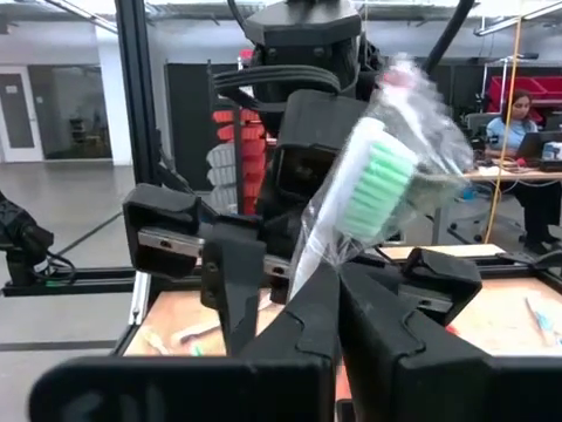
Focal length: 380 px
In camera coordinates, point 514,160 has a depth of 8.3 ft.
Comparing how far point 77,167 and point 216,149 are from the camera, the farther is point 77,167.
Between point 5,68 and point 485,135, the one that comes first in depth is point 485,135.
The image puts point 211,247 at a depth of 0.6 ft.
